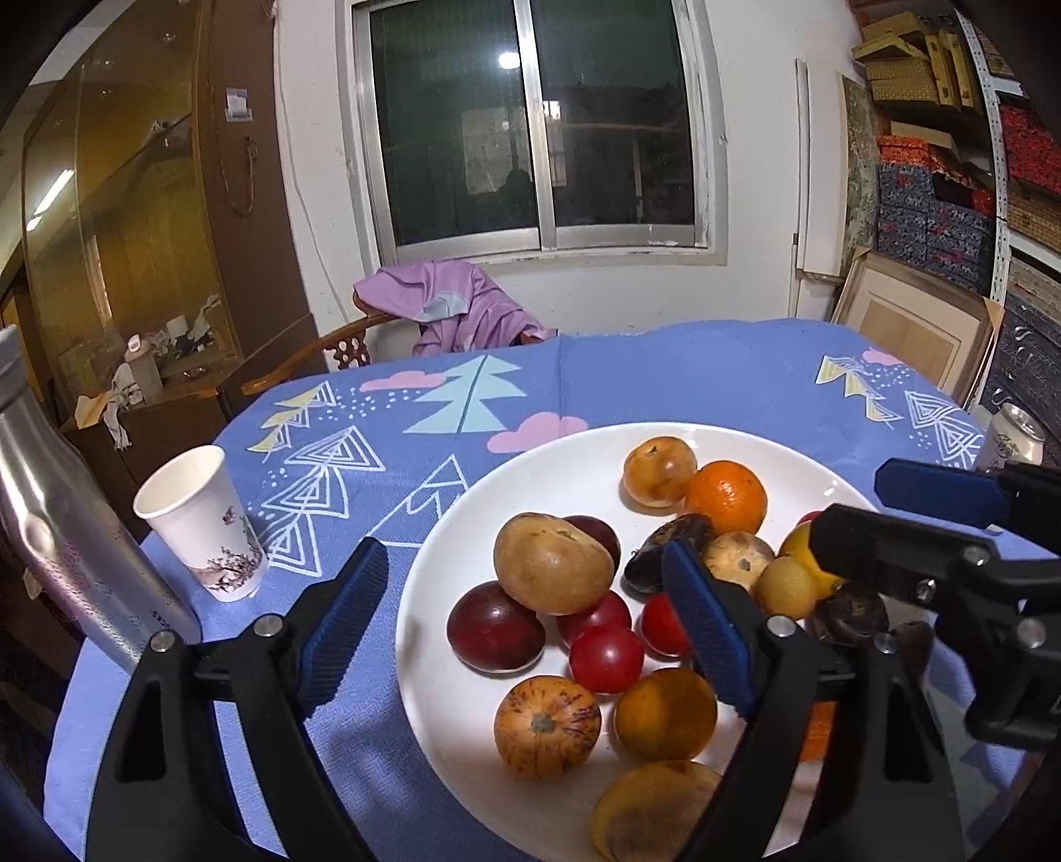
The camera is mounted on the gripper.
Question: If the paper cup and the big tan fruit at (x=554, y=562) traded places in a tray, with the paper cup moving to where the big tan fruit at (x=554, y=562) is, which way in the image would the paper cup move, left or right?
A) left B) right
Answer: B) right

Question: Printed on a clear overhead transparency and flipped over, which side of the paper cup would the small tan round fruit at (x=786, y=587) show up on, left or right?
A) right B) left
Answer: B) left

